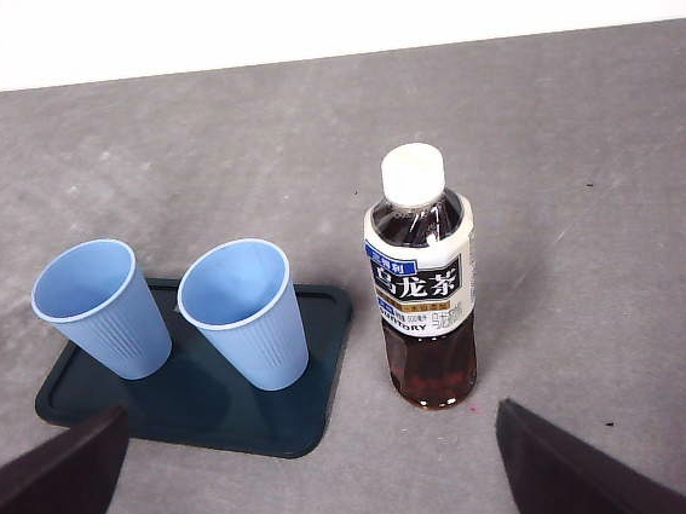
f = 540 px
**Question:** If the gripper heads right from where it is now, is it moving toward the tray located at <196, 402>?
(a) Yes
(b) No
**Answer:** b

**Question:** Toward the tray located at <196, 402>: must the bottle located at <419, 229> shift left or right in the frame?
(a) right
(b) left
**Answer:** b

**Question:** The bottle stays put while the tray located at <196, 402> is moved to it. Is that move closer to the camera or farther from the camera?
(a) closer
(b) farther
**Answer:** a

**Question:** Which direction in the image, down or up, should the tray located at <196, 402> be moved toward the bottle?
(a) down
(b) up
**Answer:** b

